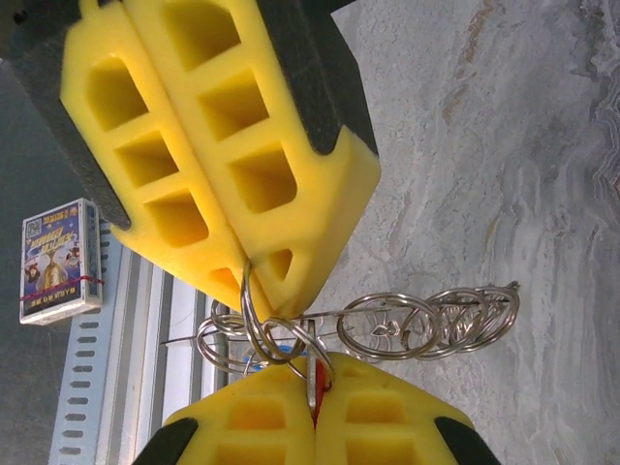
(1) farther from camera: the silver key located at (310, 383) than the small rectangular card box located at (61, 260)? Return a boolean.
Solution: false
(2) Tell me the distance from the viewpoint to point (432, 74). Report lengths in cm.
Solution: roughly 28.5 cm
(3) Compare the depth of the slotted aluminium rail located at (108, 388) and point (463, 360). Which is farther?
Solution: the slotted aluminium rail located at (108, 388)
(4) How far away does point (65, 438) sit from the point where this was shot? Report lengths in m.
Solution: roughly 0.270 m
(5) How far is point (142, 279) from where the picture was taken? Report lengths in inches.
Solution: roughly 11.6 in
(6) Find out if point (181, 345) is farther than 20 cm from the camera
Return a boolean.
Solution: true
